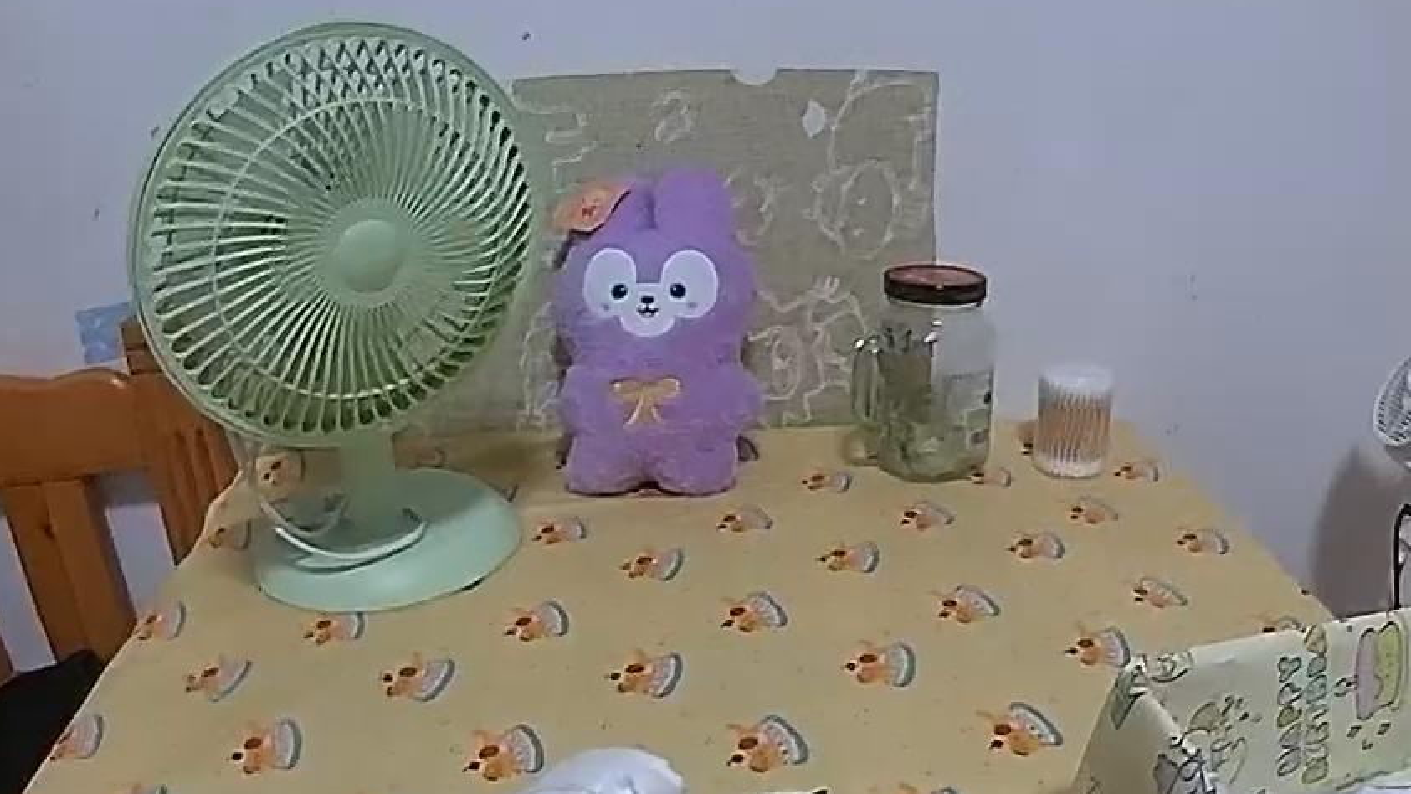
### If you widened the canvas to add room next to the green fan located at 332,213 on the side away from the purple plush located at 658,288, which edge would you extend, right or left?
left

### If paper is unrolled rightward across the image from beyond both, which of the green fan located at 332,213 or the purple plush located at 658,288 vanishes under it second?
the purple plush

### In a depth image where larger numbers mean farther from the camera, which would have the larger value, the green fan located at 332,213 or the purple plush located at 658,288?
the purple plush

